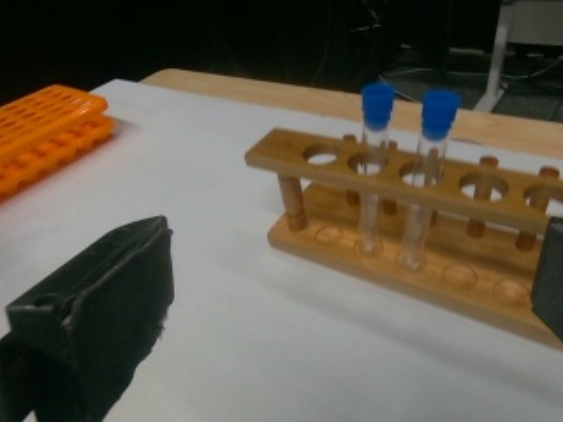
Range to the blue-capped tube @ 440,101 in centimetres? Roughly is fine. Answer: 17
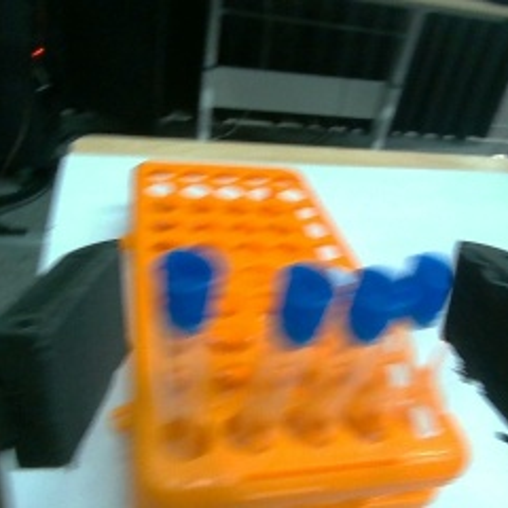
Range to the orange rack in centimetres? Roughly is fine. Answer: 29
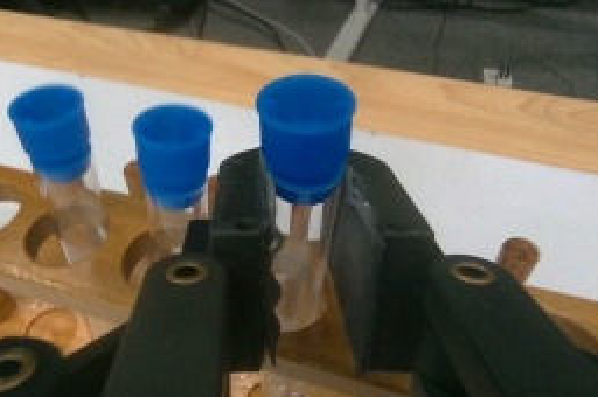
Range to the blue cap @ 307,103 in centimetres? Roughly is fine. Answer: 7
